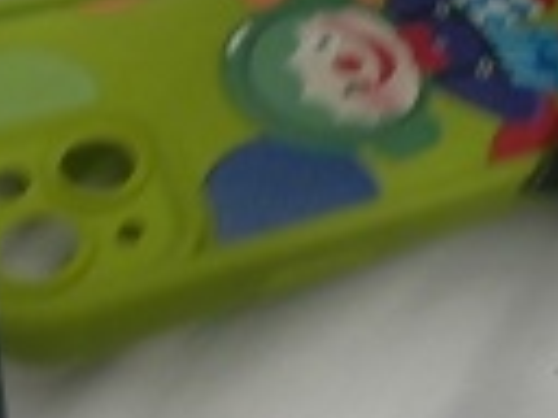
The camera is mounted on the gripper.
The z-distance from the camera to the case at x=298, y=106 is 17.2 cm.
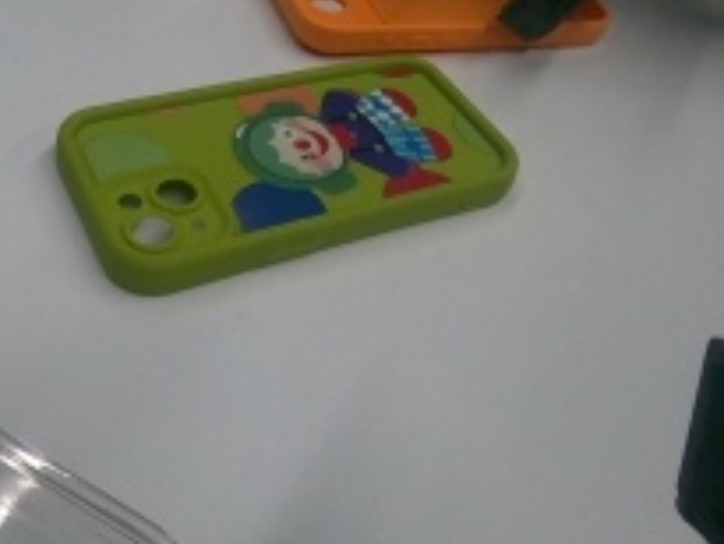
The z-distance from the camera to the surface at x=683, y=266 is 28.7 cm.
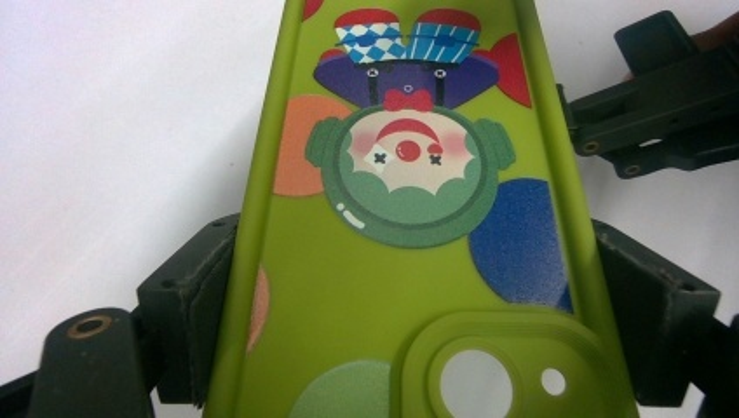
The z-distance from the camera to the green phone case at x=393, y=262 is 6.9 cm.
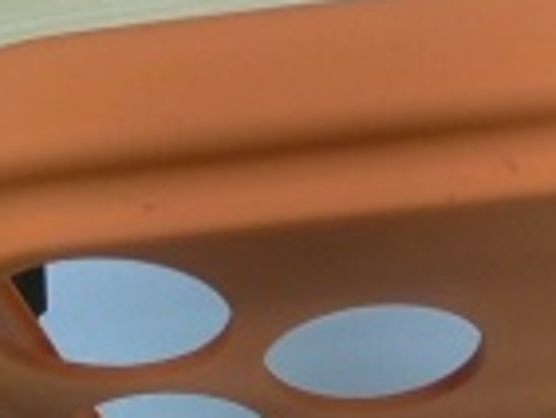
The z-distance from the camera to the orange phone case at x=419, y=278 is 6.1 cm.
